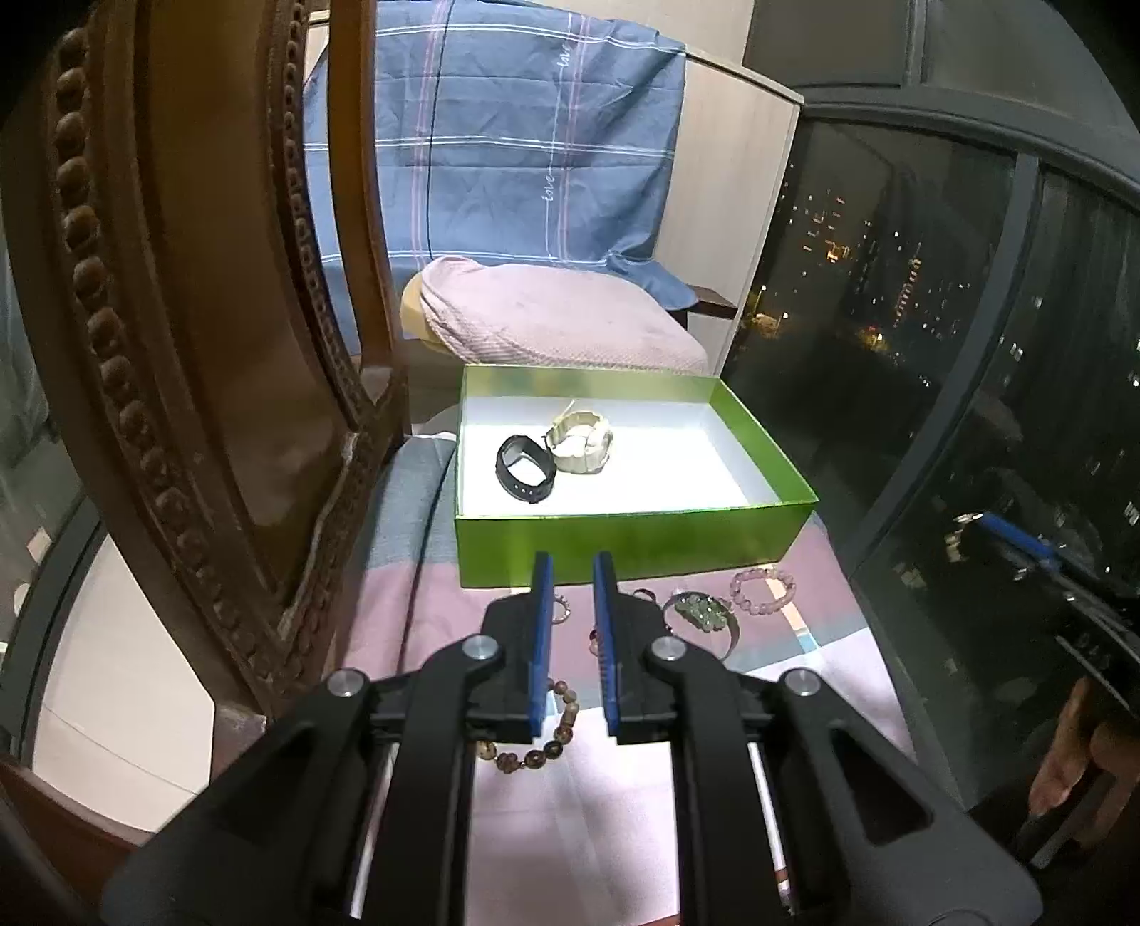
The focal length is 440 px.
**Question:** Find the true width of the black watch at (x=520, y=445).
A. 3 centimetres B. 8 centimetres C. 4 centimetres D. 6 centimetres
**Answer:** D. 6 centimetres

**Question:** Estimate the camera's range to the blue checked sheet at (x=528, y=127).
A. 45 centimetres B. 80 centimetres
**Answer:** B. 80 centimetres

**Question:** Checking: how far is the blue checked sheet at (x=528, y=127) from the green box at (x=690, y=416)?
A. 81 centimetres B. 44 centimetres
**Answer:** A. 81 centimetres

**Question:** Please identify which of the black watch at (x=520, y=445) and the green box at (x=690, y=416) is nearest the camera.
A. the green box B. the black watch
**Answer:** B. the black watch

